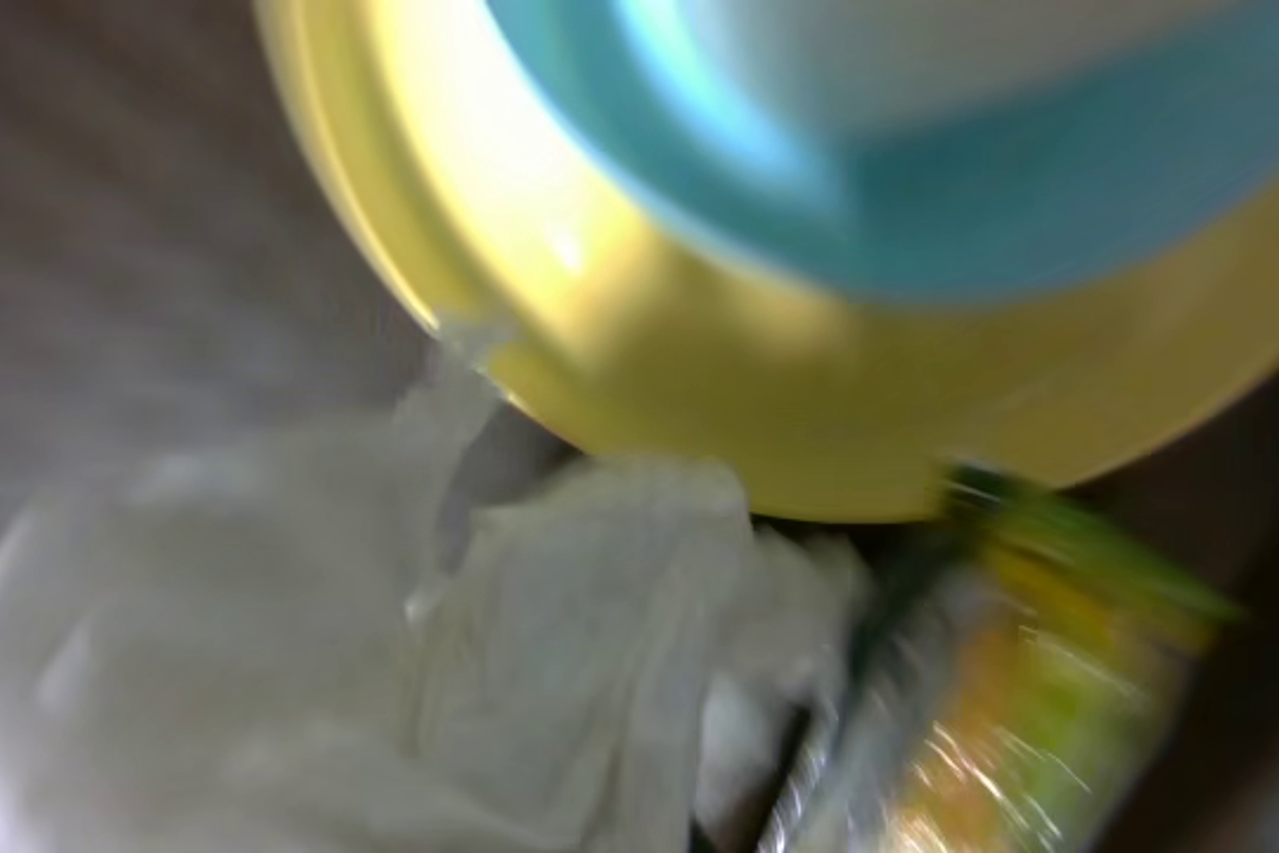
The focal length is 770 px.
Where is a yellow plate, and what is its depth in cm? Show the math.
Position in the image: (683, 356)
Opposite edges: (330, 196), (1249, 385)
Size in pixels = √((1249 − 330)² + (385 − 196)²) = 938 px
True size ≈ 15.8 cm
Depth = focal length × true size / size in pixels = 770 × 15.8 / 938 = 13.0 cm
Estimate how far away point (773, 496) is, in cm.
13.3
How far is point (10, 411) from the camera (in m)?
0.14
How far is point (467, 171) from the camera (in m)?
0.14
